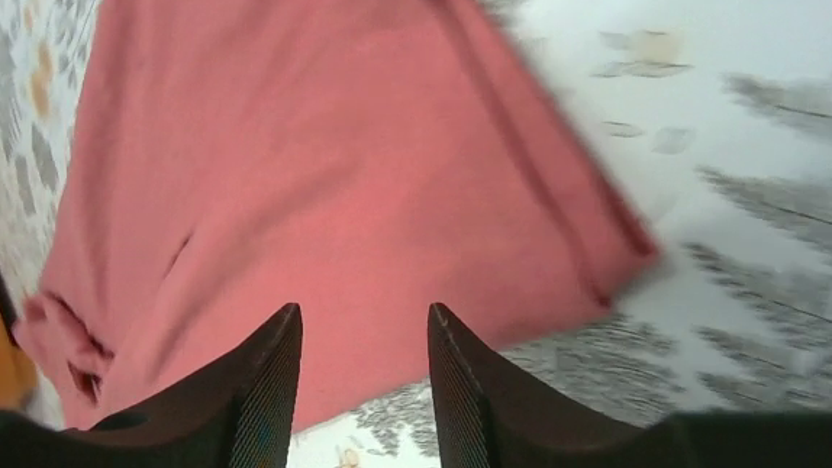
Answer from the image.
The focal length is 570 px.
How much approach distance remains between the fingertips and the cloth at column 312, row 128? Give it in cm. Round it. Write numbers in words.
Ten centimetres

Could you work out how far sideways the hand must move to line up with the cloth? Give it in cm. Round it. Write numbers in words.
Left two centimetres

